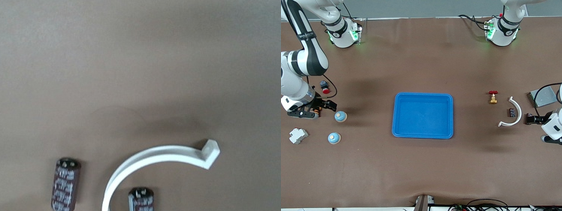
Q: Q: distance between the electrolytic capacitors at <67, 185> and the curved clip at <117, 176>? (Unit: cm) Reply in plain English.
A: Roughly 5.8 cm.
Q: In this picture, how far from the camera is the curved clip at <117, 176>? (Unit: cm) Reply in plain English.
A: 32.3 cm, roughly.
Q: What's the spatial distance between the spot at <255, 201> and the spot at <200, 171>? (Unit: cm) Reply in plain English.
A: Around 8.0 cm.
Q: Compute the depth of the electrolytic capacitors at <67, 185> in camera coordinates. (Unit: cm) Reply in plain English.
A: 31.8 cm.
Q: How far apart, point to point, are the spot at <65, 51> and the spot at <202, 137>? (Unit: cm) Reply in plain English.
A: The distance is about 18.0 cm.
